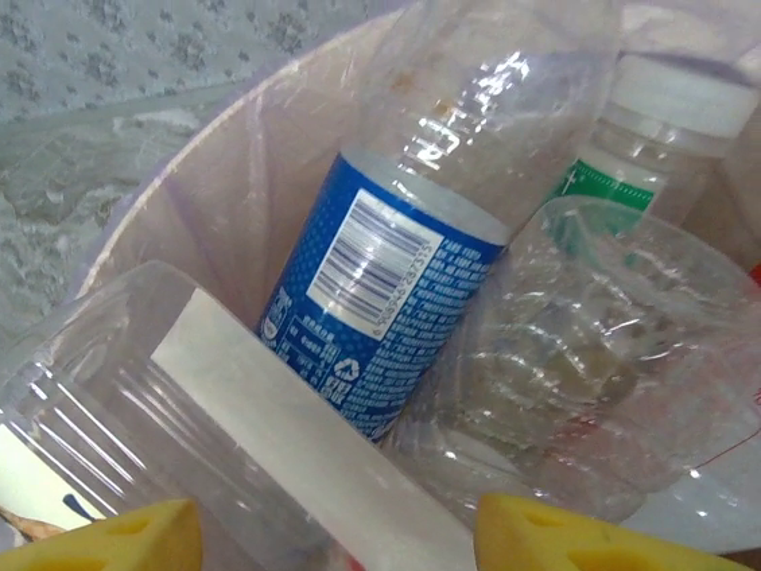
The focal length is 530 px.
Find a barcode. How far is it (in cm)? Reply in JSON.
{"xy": [376, 259], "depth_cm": 13.3}
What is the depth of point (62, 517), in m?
0.102
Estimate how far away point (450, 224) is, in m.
0.127
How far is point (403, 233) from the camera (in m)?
0.129
